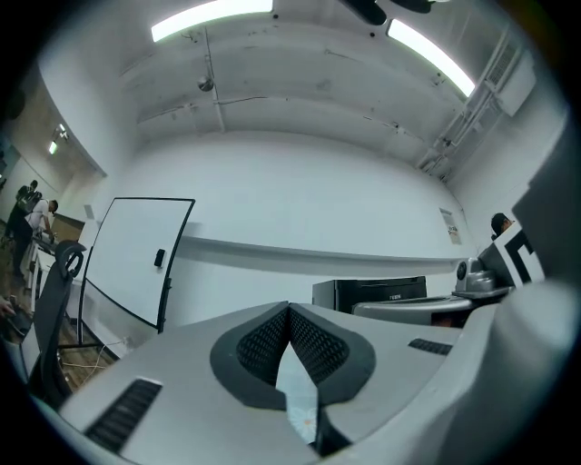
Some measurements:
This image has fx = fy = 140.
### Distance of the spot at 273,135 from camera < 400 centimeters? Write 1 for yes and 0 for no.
1

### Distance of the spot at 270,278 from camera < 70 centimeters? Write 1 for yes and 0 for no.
0

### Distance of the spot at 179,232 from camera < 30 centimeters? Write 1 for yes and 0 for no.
0

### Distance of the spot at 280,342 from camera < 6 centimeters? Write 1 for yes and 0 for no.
0

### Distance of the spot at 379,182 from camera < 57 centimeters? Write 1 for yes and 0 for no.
0

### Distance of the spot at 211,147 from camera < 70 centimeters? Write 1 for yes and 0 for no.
0

